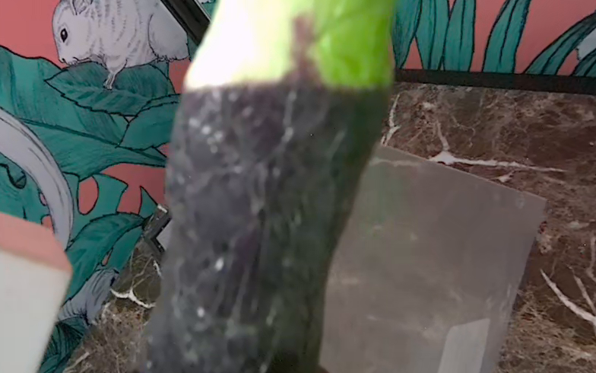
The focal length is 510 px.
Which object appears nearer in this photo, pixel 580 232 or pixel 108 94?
pixel 580 232

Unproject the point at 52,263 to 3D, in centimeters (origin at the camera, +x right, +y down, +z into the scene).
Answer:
(-5.2, 1.5, 10.4)

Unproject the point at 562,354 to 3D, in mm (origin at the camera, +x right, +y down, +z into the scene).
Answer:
(185, 107, 428)

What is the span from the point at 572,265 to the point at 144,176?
0.521m

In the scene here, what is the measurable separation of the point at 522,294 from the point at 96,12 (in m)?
0.550

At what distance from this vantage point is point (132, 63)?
2.227 feet

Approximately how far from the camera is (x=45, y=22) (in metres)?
0.568

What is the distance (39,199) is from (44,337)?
575mm

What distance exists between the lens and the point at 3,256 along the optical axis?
0.317 feet

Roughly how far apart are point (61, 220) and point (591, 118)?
59.0 cm

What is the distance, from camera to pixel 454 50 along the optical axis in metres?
0.580

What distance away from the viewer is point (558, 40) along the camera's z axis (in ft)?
1.693

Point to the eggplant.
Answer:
(260,247)

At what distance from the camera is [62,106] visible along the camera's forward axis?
23.97 inches

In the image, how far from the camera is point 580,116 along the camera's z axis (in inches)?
19.77

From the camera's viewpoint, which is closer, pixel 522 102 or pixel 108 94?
pixel 522 102

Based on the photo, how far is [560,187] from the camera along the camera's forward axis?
48.2cm
